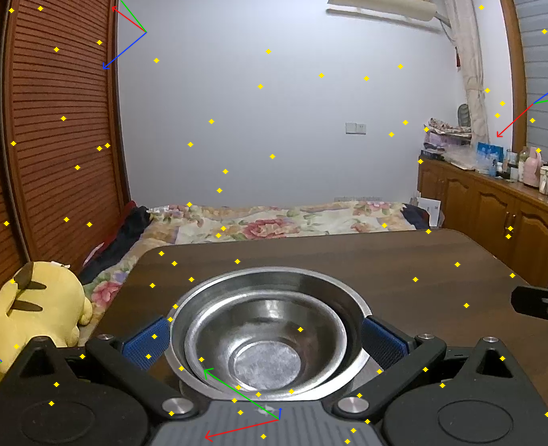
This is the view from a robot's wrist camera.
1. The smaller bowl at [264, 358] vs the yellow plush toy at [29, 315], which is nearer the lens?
Measured from the camera, the closer of the smaller bowl at [264, 358] and the yellow plush toy at [29, 315] is the smaller bowl.
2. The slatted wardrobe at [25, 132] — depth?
The distance between the lens and the slatted wardrobe at [25, 132] is 598mm.
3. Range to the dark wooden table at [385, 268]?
The range from the camera to the dark wooden table at [385, 268] is 446mm.
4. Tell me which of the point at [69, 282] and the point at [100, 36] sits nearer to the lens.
Depth-wise, of the point at [69, 282] and the point at [100, 36], the nearer is the point at [69, 282].
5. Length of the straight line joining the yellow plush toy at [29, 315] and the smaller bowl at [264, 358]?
Measured in 3D, the distance from the yellow plush toy at [29, 315] to the smaller bowl at [264, 358] is 587mm.
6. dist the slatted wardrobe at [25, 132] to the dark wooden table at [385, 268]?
The slatted wardrobe at [25, 132] and the dark wooden table at [385, 268] are 963mm apart.
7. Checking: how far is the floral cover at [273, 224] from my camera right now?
By my estimate, the floral cover at [273, 224] is 1388mm from the camera.
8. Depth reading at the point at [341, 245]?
Relative to the camera, the point at [341, 245] sits at a depth of 533mm.
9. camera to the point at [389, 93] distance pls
The point at [389, 93] lies at roughly 2079mm from the camera.
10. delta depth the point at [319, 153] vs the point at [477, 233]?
The offset in depth of the point at [319, 153] relative to the point at [477, 233] is 695mm.
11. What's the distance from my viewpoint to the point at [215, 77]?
The point at [215, 77] sits 1991mm from the camera.
